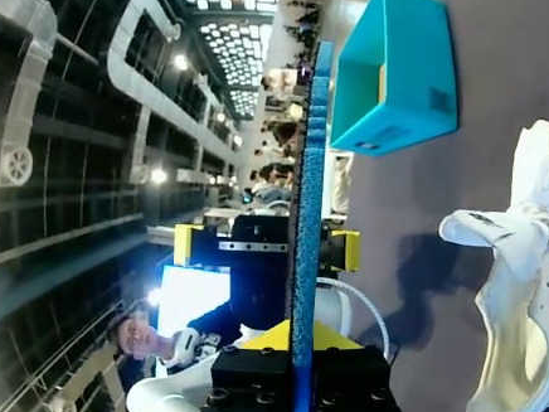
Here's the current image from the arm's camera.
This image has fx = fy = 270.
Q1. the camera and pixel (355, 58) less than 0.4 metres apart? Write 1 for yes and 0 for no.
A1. 0

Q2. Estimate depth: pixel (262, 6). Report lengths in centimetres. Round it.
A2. about 565 centimetres

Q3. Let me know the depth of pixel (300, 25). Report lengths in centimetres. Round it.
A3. about 579 centimetres

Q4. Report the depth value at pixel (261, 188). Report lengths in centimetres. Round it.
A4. about 363 centimetres

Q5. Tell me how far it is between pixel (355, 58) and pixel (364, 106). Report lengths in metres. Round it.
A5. about 0.15 metres

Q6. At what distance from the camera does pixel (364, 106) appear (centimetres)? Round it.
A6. about 71 centimetres

